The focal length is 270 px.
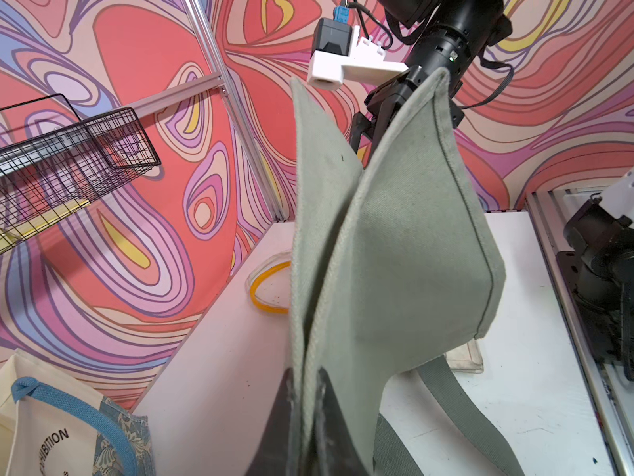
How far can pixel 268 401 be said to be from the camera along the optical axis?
18.06 inches

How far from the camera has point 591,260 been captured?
361mm

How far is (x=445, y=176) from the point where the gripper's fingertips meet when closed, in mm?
123

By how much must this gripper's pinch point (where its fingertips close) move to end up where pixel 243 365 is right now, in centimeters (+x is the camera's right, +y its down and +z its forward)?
(-14.3, 19.0, 43.4)

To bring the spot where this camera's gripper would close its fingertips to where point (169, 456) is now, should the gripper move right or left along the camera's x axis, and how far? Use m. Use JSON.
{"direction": "left", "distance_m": 0.242}

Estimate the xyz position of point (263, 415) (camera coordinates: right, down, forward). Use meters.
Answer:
(-0.091, 0.277, 0.444)

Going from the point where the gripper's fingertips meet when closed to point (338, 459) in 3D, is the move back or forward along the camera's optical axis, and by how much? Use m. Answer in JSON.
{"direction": "back", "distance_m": 0.035}

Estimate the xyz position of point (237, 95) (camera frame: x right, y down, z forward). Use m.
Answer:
(-0.244, -0.405, 0.788)

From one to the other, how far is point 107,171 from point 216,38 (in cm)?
46.4

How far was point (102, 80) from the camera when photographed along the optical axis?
20.21 inches

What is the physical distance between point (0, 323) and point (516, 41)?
3.266 ft

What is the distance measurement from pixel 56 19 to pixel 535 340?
948 millimetres

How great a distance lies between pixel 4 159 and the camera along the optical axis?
0.357 meters

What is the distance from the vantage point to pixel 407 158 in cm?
14.1

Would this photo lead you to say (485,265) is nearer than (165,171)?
Yes

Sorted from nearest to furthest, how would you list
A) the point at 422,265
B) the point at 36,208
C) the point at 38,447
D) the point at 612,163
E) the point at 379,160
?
1. the point at 379,160
2. the point at 422,265
3. the point at 38,447
4. the point at 36,208
5. the point at 612,163

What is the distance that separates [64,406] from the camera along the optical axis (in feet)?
1.078

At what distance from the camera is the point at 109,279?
1.718ft

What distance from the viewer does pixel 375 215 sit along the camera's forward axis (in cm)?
14.4

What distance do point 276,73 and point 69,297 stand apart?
67.0 cm

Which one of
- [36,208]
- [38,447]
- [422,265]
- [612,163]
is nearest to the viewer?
[422,265]

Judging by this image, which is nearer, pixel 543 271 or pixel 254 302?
pixel 543 271

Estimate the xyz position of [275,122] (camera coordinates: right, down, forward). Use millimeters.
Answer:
(-129, -328, 795)

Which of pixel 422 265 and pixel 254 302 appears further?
pixel 254 302

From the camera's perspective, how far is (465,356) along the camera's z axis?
1.341ft

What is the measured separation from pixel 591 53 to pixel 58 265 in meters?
1.018

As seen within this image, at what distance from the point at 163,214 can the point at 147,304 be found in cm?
20.0
